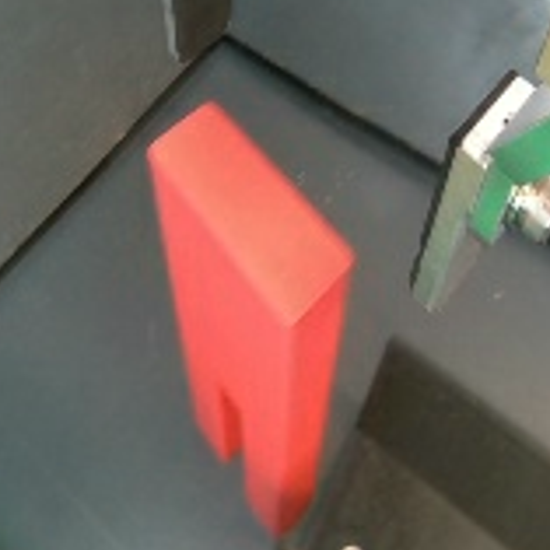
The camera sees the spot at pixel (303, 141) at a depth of 375 millimetres.
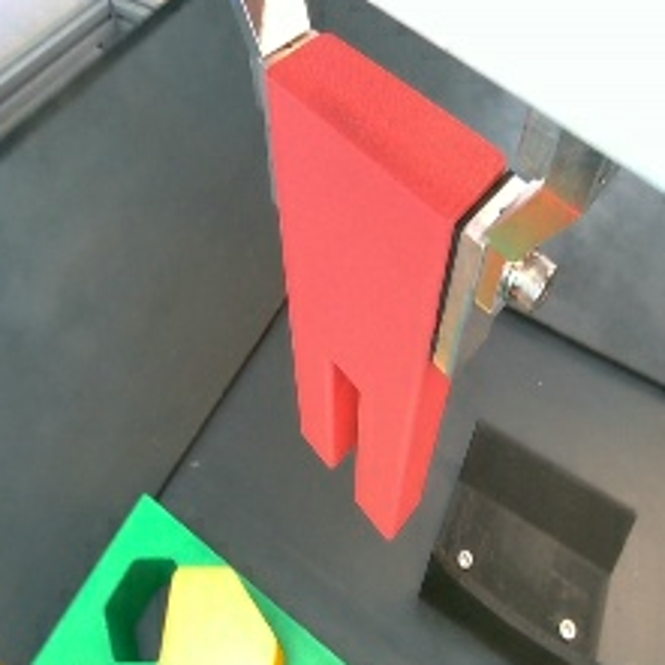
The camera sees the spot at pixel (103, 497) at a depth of 356 millimetres.
